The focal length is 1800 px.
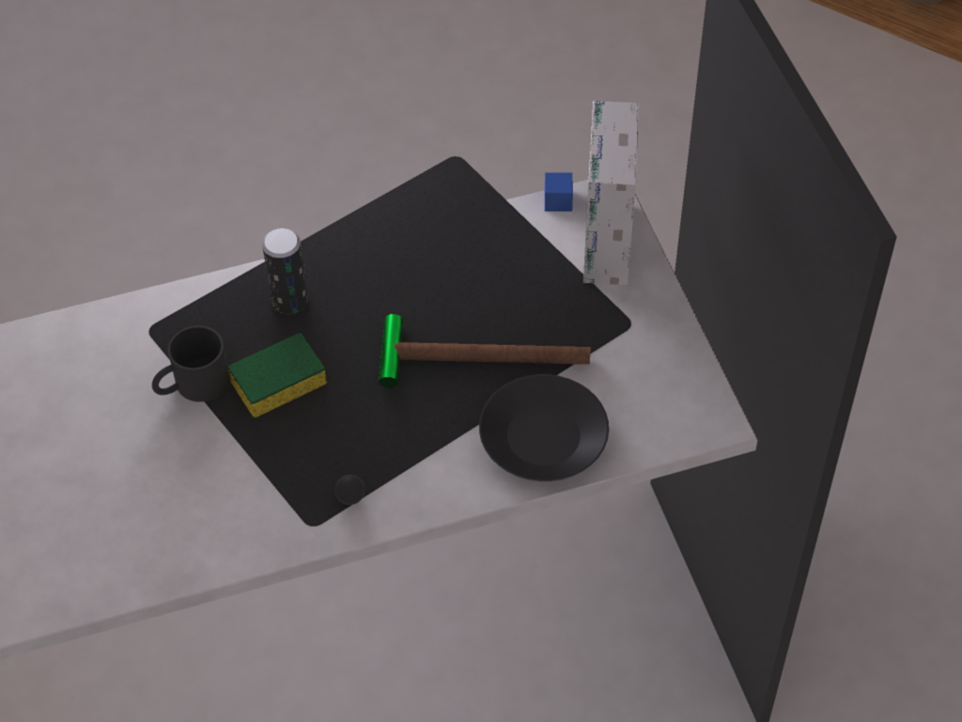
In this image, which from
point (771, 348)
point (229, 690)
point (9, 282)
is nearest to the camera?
point (771, 348)

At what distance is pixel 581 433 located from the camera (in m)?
2.455

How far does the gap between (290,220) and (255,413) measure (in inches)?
60.45

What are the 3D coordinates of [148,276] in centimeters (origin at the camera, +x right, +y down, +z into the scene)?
(-71.3, -18.0, 386.5)

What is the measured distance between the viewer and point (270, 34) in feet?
14.149

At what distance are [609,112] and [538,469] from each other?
0.516m

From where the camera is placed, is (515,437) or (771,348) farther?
(771,348)

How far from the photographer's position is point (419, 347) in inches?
99.22

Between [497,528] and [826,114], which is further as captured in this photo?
[826,114]

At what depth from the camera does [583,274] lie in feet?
8.539

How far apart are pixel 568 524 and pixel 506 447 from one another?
1067mm

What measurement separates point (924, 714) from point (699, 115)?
48.48 inches

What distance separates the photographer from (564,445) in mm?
2445

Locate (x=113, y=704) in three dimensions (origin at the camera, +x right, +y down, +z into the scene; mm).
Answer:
(-666, 622, 3262)

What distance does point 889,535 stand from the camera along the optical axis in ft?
11.338

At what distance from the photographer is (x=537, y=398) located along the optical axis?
248.7 centimetres

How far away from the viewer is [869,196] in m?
2.200
